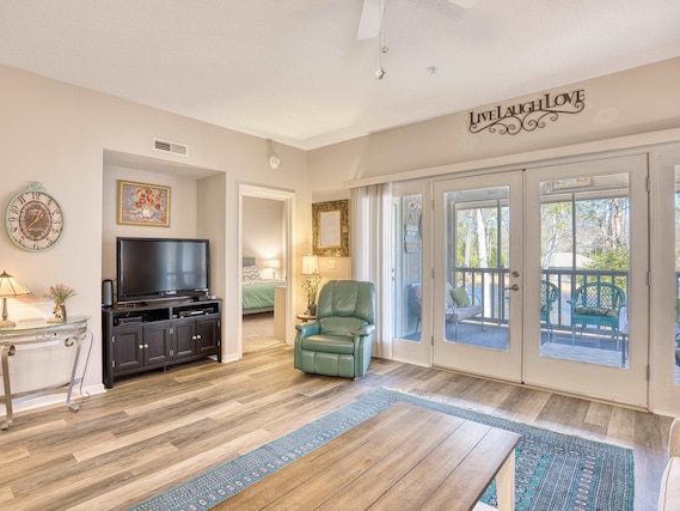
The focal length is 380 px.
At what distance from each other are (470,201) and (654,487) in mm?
2769

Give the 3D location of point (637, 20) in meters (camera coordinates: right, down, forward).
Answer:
(2.03, -1.60, 2.62)

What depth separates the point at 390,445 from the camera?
1777 millimetres

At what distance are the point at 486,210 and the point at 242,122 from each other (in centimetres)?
304

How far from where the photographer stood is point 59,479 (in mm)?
2223

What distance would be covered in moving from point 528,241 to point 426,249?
1.09 metres

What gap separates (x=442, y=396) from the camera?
356 centimetres

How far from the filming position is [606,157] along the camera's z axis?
336 cm

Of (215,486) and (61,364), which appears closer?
(215,486)

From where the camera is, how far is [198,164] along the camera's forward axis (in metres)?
4.44

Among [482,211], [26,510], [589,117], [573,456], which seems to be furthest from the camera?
[482,211]

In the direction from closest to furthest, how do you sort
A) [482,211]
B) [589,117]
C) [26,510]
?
[26,510], [589,117], [482,211]

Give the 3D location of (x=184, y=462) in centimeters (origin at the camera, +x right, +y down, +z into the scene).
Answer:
(-101, 134, 241)

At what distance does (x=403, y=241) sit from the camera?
15.5 feet

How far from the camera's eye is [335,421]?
9.79 feet

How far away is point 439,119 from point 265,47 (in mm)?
2227

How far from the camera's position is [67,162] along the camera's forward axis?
11.3 feet

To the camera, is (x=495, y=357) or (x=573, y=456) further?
(x=495, y=357)

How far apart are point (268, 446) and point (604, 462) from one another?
7.16 feet

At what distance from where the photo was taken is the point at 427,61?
10.3 feet

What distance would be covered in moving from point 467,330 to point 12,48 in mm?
4845

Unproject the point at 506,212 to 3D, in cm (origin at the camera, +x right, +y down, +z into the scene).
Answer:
(172, -45, 394)

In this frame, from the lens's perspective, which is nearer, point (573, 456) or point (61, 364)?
point (573, 456)
